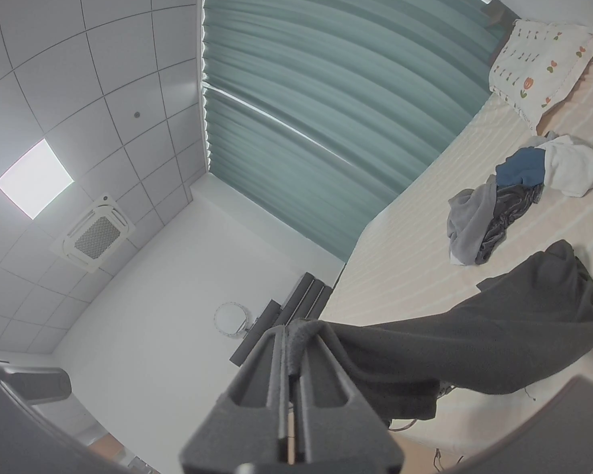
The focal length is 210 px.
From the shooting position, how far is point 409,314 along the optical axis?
0.668 m

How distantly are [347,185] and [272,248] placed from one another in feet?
5.154

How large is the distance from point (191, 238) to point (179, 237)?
22.4cm

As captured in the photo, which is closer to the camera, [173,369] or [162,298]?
[173,369]

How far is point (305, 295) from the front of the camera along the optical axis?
3.007m

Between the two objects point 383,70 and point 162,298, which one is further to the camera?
point 162,298

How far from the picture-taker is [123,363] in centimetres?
221.0

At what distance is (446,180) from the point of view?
92.3 centimetres

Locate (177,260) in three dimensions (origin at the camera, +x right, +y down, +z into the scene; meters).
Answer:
(-1.900, 0.397, 3.039)

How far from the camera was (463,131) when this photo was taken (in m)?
0.958

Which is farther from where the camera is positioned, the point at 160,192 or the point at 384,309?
the point at 160,192

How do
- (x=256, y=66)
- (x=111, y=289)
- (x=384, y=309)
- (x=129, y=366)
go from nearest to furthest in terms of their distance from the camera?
(x=384, y=309), (x=256, y=66), (x=129, y=366), (x=111, y=289)

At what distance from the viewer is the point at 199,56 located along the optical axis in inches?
65.81

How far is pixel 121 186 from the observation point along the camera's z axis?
192.5cm

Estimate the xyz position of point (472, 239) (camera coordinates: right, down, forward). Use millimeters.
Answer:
(484, 15, 478)

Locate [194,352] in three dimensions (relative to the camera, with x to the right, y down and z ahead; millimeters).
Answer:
(-1435, 1679, 2596)

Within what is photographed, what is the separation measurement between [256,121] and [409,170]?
5.574 ft

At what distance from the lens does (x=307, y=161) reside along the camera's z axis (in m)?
2.214

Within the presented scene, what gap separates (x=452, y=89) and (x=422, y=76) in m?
0.234

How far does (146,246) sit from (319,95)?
3360 millimetres

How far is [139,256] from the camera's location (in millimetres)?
2873

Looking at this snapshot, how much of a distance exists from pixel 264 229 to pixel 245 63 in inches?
90.53

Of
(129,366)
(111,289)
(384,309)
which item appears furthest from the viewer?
(111,289)
